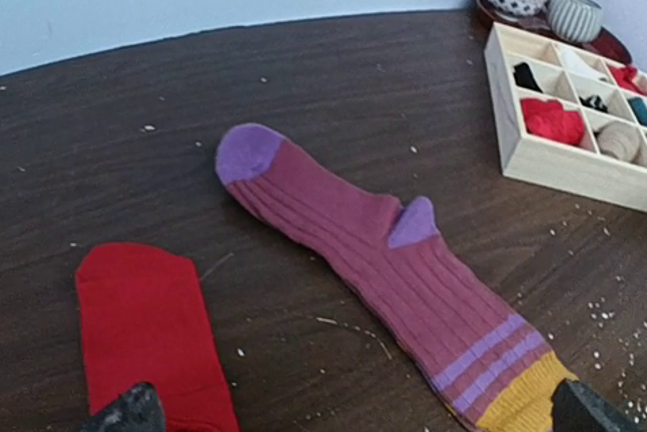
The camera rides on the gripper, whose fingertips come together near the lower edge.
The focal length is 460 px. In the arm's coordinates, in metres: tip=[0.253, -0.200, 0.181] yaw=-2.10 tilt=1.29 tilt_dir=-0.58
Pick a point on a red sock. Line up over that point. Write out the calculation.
Red sock: pixel (145, 343)
Where the gripper would land: below the image
Offset right in the image: about -0.105 m
Offset up in the image: about 0.080 m
Image right, in the arm's axes = (cos(yaw), sin(yaw)) = (cos(-2.10), sin(-2.10)) = (-0.505, -0.863)
Image up, in the arm's axes = (-sin(yaw), cos(yaw)) = (0.863, -0.505)
Move = offset right * image right + offset up * image up = -0.105 * (-0.505, -0.863) + 0.080 * (0.863, -0.505) = (0.122, 0.050) m
New position = tip + move = (0.253, -0.200) + (0.122, 0.050) = (0.375, -0.150) m
Distance to move = sqrt(0.122^2 + 0.050^2) = 0.132 m
Already lined up (within 0.02 m)? 0.132 >= 0.02, so no
